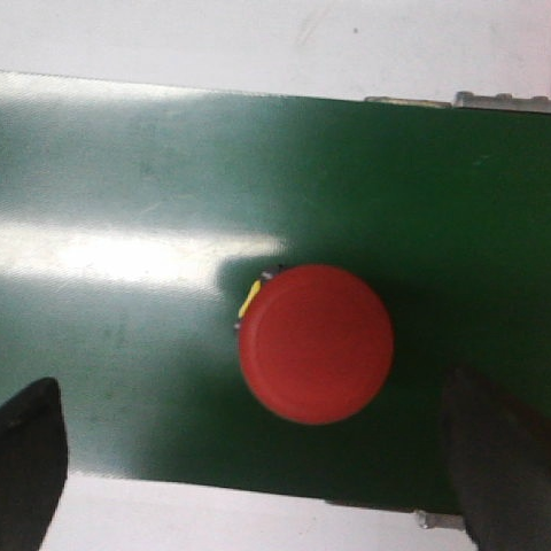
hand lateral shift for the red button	14 mm right.
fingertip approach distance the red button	31 mm.
